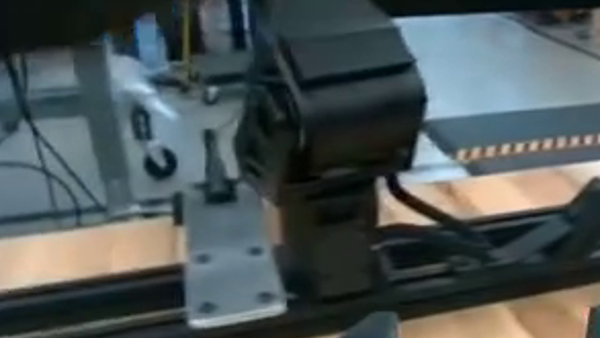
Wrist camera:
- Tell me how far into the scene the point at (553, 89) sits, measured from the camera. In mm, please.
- 3312 millimeters.
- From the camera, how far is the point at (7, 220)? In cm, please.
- 241 centimeters.
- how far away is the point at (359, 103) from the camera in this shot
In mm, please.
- 320 millimeters.
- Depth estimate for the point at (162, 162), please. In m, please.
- 2.61 meters.
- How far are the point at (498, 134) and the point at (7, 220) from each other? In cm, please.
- 184 centimeters.
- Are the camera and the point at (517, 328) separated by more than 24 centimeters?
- Yes.
